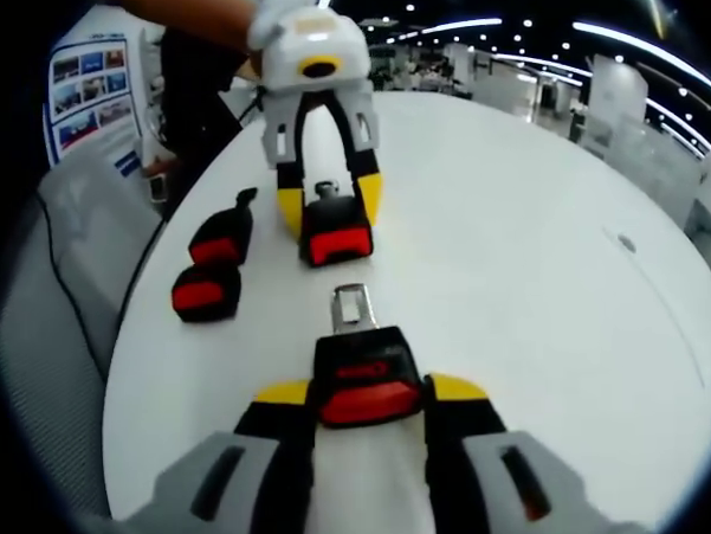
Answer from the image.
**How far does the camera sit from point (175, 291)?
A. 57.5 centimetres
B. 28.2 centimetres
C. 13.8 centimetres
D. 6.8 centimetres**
C.

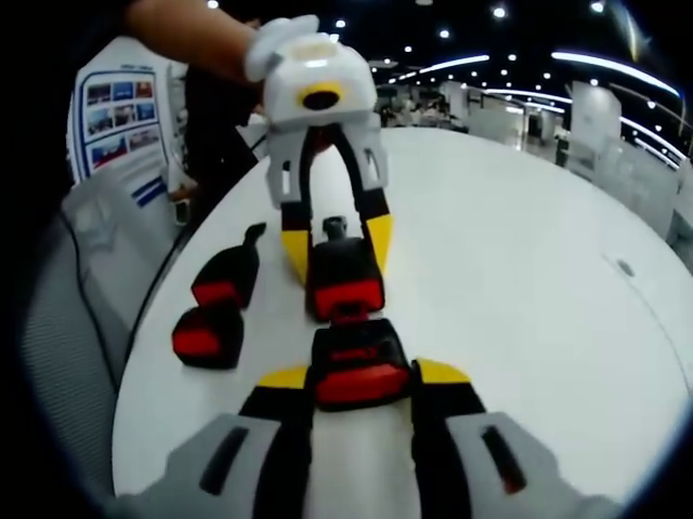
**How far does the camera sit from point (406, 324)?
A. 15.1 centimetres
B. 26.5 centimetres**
A.

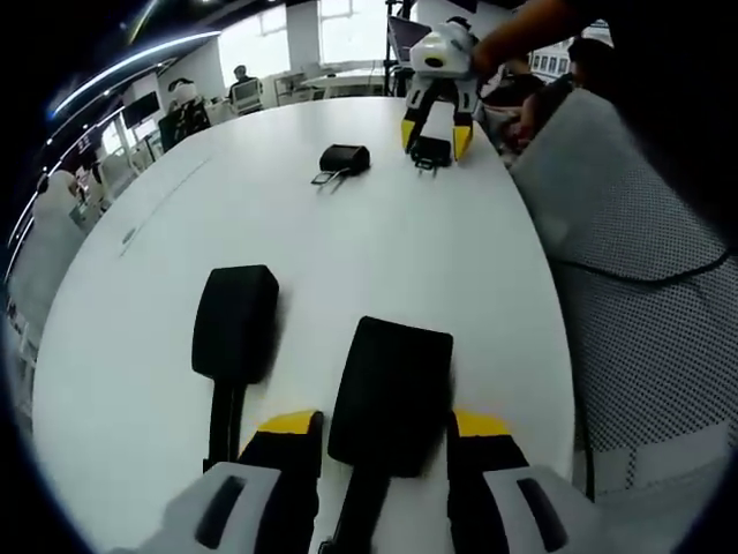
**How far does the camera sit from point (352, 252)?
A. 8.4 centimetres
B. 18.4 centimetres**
B.

